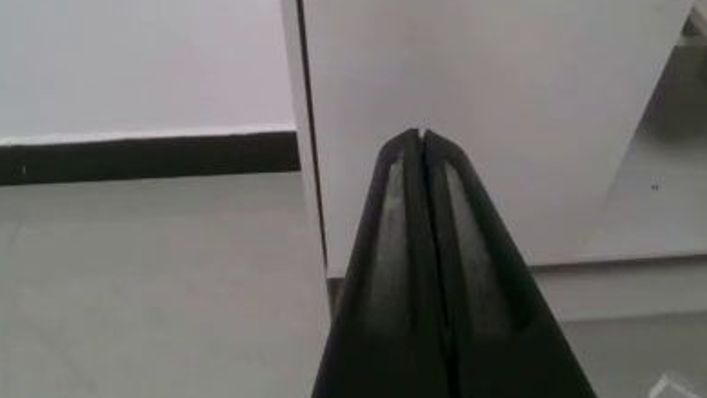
From this vantage point, how far off is the surface at (669, 153)? Say it as you would aloud.
Answer: fifty-six centimetres
Is the distance from the camera to the surface at (309, 151) greater than the distance to the surface at (157, 391)? Answer yes or no.
Answer: no
For this image, determine the depth of the surface at (684, 128). Say it as you would aloud.
Answer: fifty-eight centimetres
What depth would a depth sensor at the camera report for the surface at (318, 79)? Say it as you would aloud.
Answer: thirty-three centimetres
What's the distance from my viewpoint to the surface at (326, 64)? Say it as you would aloud.
Answer: thirty-two centimetres
